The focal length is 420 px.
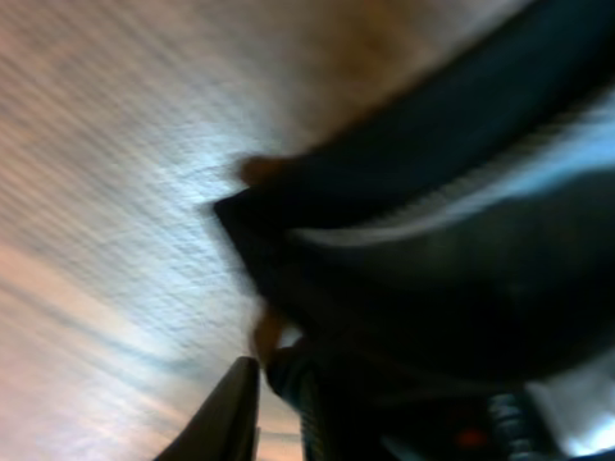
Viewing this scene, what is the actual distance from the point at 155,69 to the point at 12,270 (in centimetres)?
6.5

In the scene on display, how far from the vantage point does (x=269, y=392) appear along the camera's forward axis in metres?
0.103

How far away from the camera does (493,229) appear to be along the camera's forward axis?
7.0 centimetres

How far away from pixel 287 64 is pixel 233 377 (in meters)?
0.058

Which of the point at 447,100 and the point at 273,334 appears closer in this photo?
the point at 447,100

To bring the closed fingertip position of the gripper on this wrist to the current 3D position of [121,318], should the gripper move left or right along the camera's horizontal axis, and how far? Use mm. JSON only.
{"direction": "left", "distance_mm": 38}

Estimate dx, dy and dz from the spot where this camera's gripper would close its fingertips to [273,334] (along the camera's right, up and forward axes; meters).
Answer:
(-0.001, 0.011, -0.004)

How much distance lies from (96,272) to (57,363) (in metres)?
0.043

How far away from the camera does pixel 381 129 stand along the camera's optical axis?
64 mm

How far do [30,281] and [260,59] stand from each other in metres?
0.078

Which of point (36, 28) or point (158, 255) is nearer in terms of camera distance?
point (36, 28)

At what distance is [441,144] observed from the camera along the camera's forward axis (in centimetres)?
6.4

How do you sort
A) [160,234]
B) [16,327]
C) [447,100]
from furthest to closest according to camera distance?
[16,327]
[160,234]
[447,100]

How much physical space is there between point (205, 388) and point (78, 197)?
5.8cm

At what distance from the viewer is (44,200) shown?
0.265 feet

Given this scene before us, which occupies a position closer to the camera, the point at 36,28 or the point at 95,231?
the point at 36,28

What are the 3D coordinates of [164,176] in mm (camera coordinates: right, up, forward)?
(-26, 10, 74)

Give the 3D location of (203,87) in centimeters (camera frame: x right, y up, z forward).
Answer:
(-1.6, 2.2, 6.4)

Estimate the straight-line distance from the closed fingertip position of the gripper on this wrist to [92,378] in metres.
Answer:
0.057

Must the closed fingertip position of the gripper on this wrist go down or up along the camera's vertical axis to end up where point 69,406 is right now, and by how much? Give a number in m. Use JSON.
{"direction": "down", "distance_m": 0.021}

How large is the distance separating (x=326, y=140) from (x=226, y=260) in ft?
0.106

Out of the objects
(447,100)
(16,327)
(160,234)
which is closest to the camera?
(447,100)

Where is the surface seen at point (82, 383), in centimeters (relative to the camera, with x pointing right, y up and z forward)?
(-6.5, -4.4, 11.6)

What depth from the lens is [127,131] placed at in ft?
0.229

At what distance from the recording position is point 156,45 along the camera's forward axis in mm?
61

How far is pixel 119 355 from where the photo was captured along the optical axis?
4.14 inches

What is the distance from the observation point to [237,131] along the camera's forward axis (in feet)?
0.220
